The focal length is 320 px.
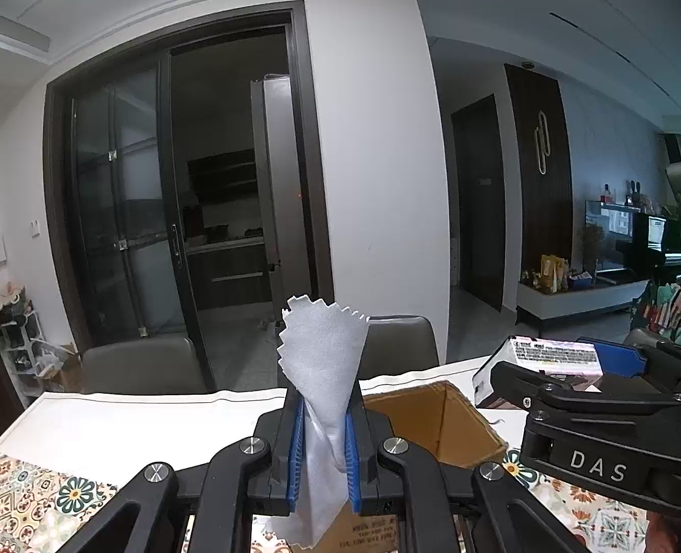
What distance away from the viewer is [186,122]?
2.97 metres

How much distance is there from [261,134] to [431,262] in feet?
3.56

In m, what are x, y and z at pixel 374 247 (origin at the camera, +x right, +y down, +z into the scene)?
(0.156, -0.135, 1.446)

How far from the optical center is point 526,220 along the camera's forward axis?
7.557 feet

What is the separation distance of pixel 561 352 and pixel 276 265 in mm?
1614

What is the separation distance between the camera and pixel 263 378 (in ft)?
6.42

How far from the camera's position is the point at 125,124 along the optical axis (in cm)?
124.3

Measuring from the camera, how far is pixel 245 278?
3301 millimetres

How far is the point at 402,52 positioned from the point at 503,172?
1703mm

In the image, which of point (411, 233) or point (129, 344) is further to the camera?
point (411, 233)

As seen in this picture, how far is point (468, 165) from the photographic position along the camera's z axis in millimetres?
3088

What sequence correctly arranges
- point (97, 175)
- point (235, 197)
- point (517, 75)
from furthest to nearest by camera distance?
point (235, 197) → point (517, 75) → point (97, 175)

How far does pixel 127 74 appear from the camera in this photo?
1165 mm

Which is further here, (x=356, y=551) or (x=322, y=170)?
(x=322, y=170)

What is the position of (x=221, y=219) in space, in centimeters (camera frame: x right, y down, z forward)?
(-139.7, -70.0, 350.3)

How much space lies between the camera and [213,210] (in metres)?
3.48

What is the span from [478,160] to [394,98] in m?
2.00
